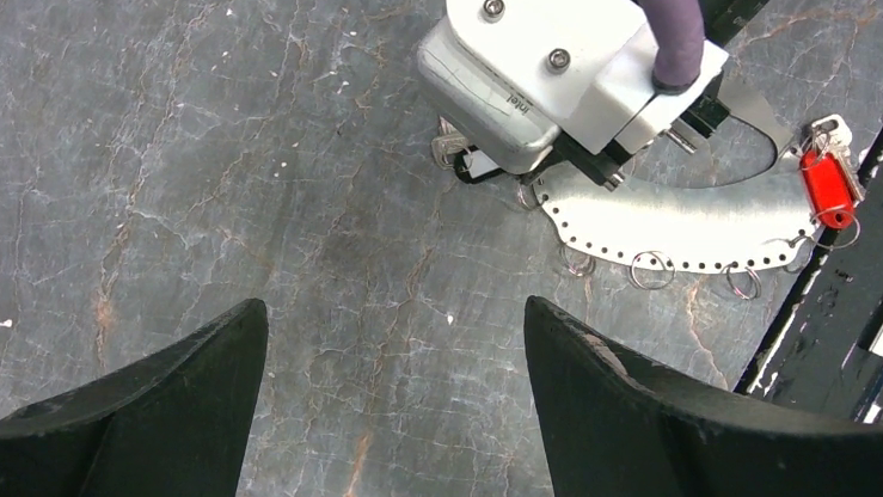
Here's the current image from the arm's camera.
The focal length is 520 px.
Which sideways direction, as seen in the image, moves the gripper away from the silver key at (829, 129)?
Left.
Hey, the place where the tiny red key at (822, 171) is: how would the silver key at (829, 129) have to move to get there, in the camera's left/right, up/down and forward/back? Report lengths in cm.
0.8 centimeters to the left; 2.6 centimeters down; 0.5 centimeters back.
